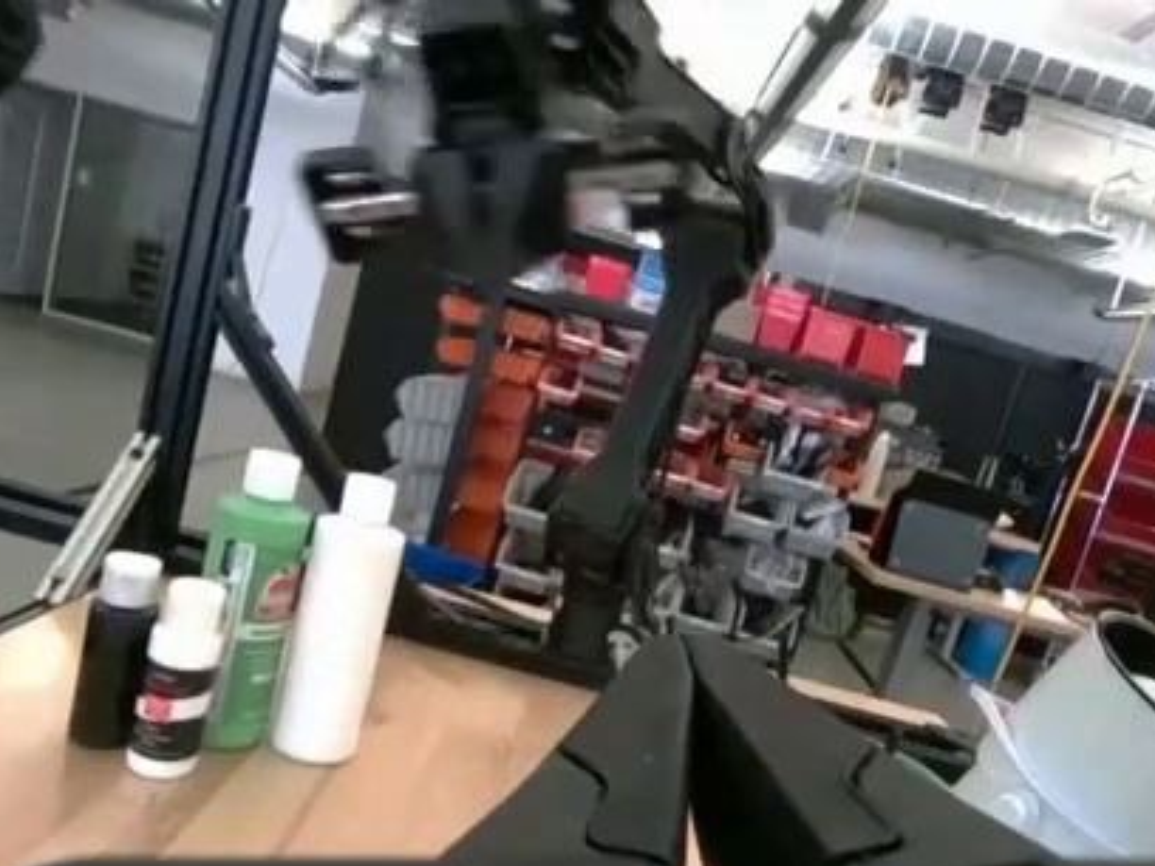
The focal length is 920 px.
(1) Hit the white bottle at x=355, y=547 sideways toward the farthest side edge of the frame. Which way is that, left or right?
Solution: right
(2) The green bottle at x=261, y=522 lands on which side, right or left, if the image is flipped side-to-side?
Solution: right
